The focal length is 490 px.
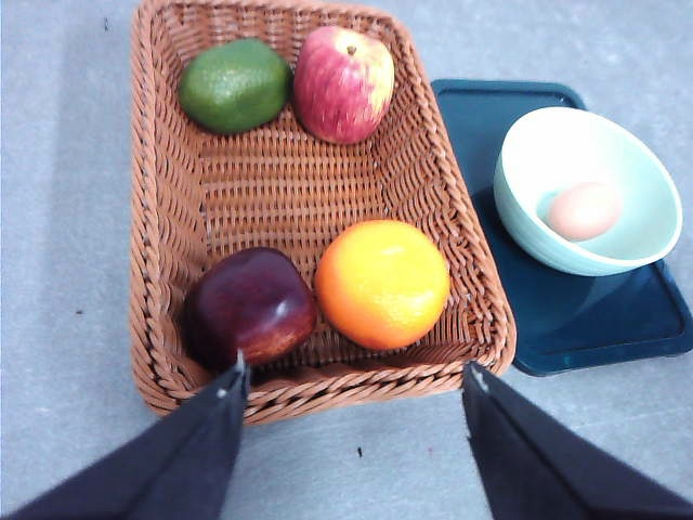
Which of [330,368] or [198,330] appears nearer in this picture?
[198,330]

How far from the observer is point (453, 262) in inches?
12.08

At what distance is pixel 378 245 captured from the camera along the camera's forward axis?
0.273 meters

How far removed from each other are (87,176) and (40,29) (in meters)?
0.151

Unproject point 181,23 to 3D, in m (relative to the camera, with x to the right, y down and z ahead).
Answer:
(-0.128, -0.168, 0.353)

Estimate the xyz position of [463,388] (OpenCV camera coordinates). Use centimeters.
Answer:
(2.6, 3.2, 12.3)

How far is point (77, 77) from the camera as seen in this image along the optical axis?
37.2cm

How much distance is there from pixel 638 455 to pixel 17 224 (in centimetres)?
42.4

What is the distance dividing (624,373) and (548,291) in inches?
3.00

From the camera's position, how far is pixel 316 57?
1.072 ft

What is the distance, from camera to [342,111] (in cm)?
33.5

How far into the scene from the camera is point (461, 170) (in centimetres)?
41.3

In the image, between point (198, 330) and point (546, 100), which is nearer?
point (198, 330)

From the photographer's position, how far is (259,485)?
267 mm

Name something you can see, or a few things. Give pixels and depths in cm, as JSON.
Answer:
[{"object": "green rounded fruit", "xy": [235, 86], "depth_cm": 32.1}, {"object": "wide brown woven wicker basket", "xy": [164, 217], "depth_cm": 26.7}, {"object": "dark maroon apple", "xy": [250, 309], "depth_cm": 24.0}, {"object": "bright orange", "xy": [381, 284], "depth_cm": 26.2}, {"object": "red-and-yellow apple", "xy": [344, 82], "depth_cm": 32.3}, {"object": "tan egg", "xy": [584, 211], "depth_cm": 38.6}]

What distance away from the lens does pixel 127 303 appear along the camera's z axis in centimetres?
29.8

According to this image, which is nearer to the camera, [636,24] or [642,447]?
[642,447]

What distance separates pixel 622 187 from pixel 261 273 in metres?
0.312
